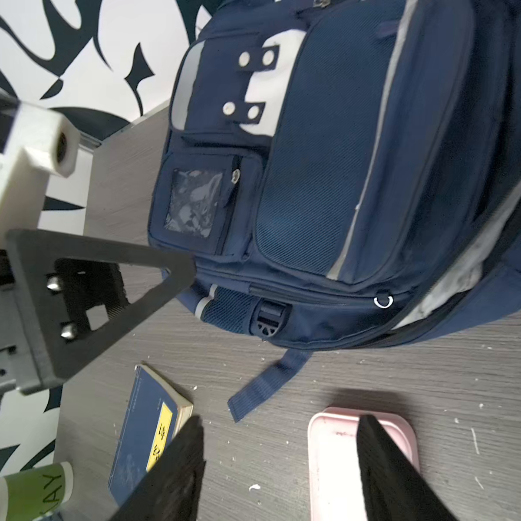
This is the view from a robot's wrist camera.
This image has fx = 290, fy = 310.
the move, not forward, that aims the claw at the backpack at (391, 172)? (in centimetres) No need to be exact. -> right by 8 centimetres and up by 4 centimetres
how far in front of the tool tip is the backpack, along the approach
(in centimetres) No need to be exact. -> 17 centimetres
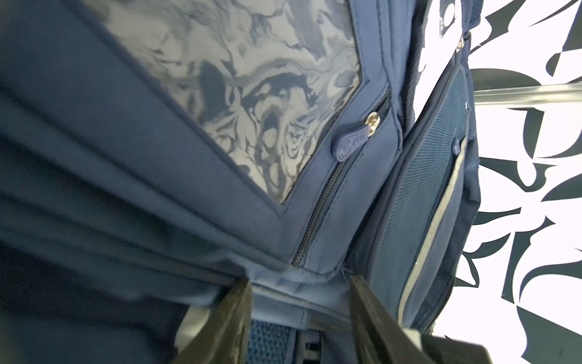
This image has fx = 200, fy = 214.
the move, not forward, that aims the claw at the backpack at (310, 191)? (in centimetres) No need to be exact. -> right by 1 centimetre and up by 3 centimetres
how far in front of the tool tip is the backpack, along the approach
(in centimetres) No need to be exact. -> 3 centimetres
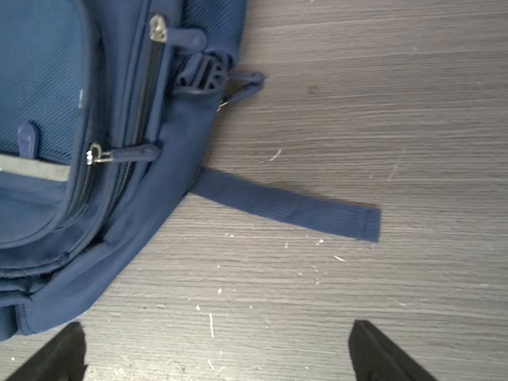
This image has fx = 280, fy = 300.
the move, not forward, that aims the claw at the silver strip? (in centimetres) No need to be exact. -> left by 12 centimetres and up by 2 centimetres
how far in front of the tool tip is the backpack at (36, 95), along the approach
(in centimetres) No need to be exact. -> 10 centimetres
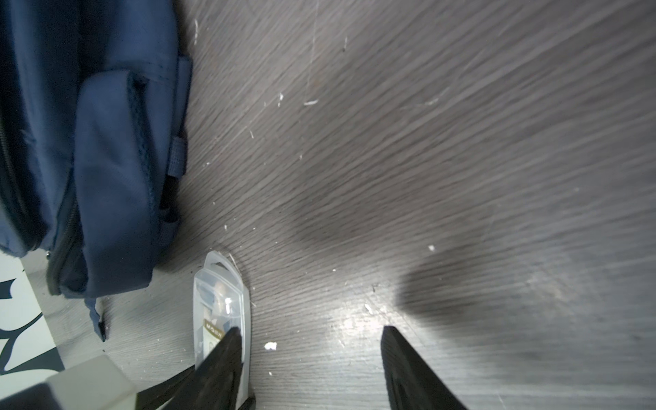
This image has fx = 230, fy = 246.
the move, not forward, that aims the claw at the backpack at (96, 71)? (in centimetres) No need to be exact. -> left by 12 centimetres and up by 9 centimetres
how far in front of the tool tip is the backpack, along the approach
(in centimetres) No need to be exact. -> 8 centimetres
